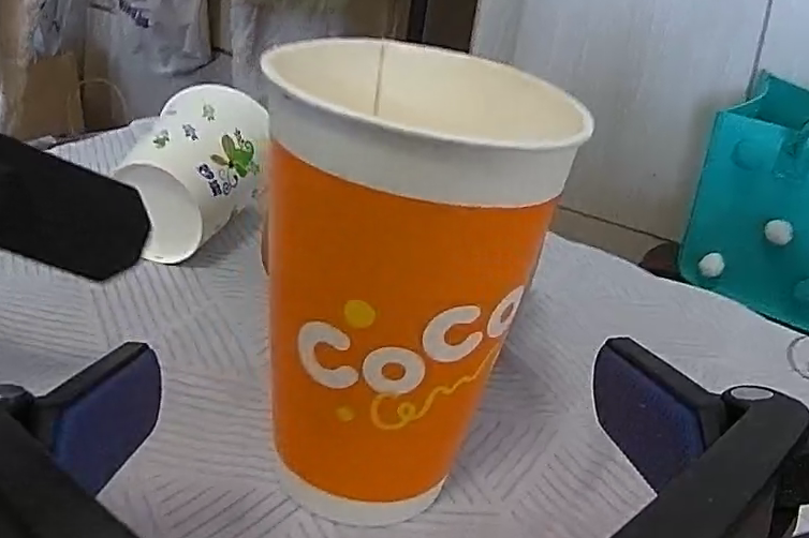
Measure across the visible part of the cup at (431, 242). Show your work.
True span ≈ 13.8 cm
Endpoints: (426, 48), (438, 492)
Span in pixels = √((438 - 426)² + (492 - 48)²) = 444 px
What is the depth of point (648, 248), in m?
0.951
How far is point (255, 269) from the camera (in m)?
0.373
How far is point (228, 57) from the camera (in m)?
1.387
